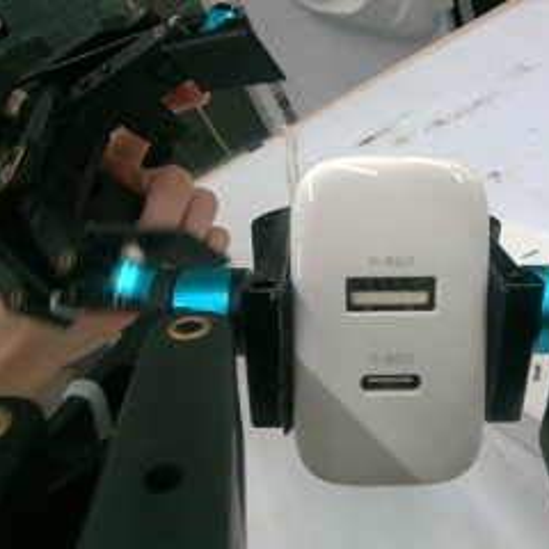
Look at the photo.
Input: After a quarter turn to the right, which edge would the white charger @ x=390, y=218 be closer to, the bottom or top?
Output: bottom
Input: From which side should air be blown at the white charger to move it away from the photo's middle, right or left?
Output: left
